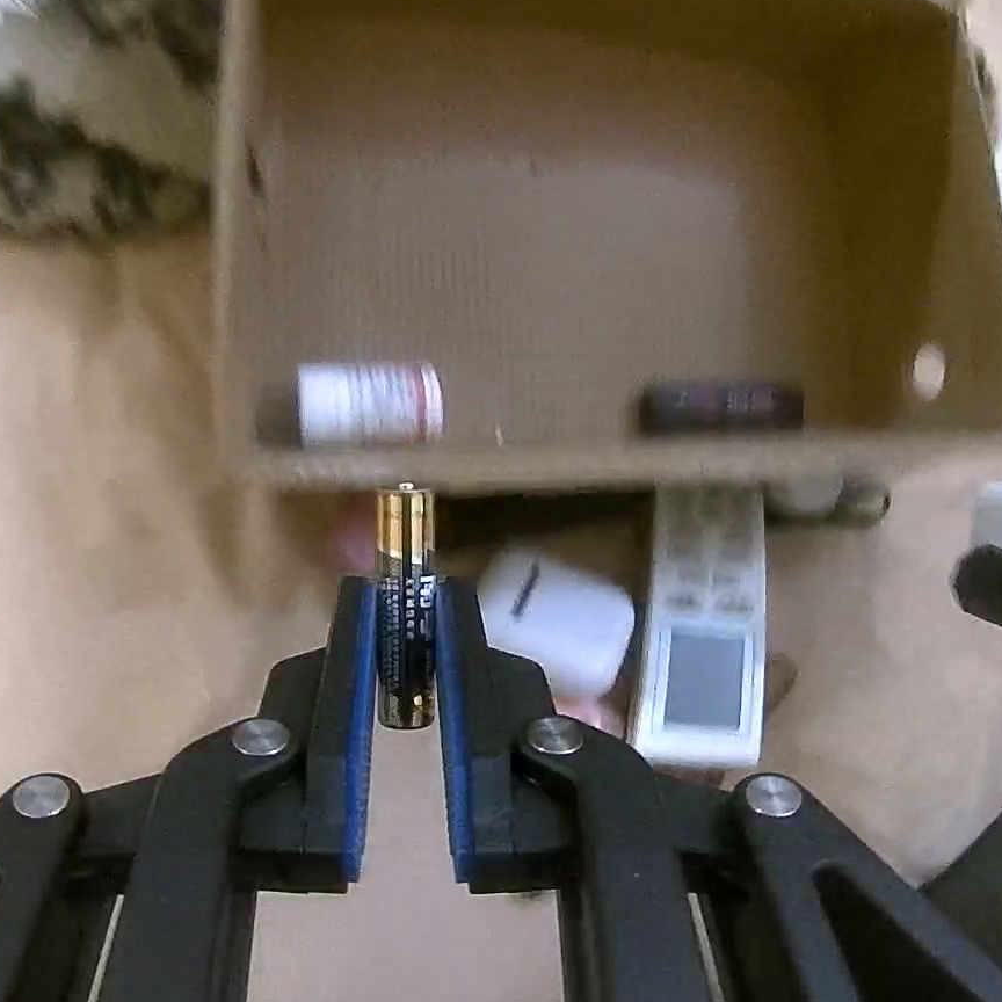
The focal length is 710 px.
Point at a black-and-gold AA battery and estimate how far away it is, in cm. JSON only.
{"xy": [404, 608], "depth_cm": 11.4}
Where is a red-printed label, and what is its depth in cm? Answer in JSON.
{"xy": [372, 405], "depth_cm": 23.7}
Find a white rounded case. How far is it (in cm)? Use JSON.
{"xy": [558, 608], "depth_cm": 22.2}
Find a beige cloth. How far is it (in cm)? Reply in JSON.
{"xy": [42, 550], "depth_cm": 21.9}
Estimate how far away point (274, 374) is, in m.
0.254
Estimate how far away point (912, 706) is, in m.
0.236
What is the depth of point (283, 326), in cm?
25.7
